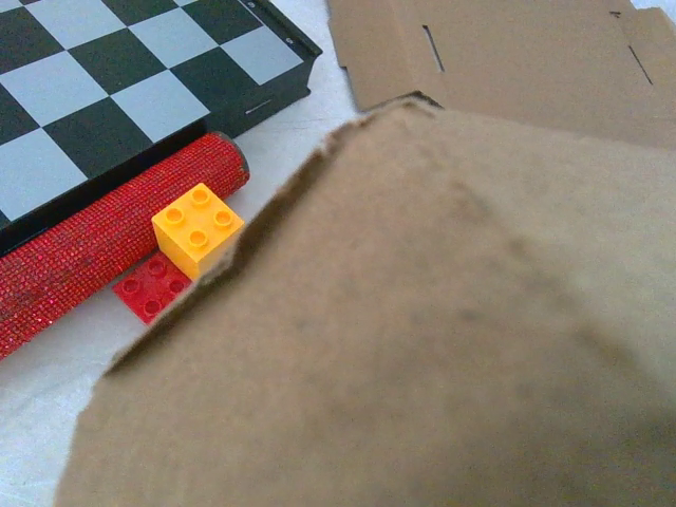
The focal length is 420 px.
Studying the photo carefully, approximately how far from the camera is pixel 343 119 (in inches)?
12.85

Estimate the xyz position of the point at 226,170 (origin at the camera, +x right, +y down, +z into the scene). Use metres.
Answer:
(-0.062, -0.049, 0.243)

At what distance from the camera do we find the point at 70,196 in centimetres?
21.0

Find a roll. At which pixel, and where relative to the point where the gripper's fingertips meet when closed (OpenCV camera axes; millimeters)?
(107, 248), offset (-113, -38, 113)

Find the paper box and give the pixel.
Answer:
(423, 318)

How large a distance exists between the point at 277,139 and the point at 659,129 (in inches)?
16.11

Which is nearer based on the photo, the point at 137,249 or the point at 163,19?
the point at 137,249

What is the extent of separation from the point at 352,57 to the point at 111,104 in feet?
0.648

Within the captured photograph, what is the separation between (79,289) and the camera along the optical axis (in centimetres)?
20.2

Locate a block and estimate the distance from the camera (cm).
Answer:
(198,228), 19.8 cm

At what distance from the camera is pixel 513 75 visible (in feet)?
1.321

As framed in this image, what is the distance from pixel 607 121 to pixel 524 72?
9.9 centimetres

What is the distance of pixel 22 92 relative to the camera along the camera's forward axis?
222 mm

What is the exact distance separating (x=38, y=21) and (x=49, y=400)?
0.215 m

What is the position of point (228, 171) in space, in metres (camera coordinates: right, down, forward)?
(-0.061, -0.049, 0.244)

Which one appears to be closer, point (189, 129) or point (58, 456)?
point (58, 456)

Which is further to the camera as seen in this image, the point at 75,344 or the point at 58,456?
the point at 75,344

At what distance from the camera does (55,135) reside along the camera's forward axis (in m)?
0.217

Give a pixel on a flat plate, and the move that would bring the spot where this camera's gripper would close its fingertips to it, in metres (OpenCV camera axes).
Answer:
[149, 290], offset (-0.097, -0.016, 0.125)

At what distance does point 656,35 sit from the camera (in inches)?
19.89

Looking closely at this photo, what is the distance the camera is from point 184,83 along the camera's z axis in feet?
0.825
